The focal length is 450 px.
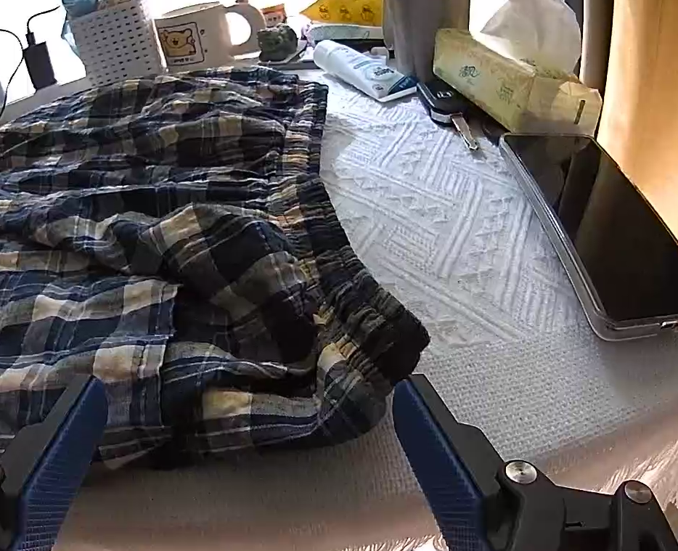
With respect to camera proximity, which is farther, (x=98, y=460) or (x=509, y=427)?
(x=509, y=427)

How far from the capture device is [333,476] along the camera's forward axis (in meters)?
0.14

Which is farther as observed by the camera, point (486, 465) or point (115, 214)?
point (115, 214)

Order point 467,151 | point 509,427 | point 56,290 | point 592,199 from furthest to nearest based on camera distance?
point 467,151, point 592,199, point 56,290, point 509,427

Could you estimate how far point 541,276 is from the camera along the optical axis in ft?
0.66

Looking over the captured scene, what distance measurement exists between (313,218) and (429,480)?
4.86 inches

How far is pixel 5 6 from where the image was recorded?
137.8 cm

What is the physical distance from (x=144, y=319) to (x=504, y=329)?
149 mm

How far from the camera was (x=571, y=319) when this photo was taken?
18.1 centimetres

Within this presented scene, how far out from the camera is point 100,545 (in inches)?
5.07

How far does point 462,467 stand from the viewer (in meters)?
0.08

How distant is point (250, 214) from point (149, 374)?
0.08 meters

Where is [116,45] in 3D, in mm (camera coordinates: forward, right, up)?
(429, -252, 276)

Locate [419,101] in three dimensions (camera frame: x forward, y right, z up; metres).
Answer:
(0.360, 0.074, 0.146)

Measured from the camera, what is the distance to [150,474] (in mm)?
137

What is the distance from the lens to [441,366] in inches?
6.73

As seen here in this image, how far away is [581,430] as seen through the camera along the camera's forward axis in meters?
0.14

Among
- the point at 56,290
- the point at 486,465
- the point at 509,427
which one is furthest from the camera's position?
the point at 56,290

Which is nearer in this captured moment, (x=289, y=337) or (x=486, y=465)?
(x=486, y=465)

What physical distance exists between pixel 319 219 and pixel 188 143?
0.14 m

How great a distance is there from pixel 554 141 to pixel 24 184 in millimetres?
386

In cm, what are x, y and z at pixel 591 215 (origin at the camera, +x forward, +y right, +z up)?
(20.4, 13.3, 2.9)

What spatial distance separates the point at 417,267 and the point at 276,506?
0.13 metres
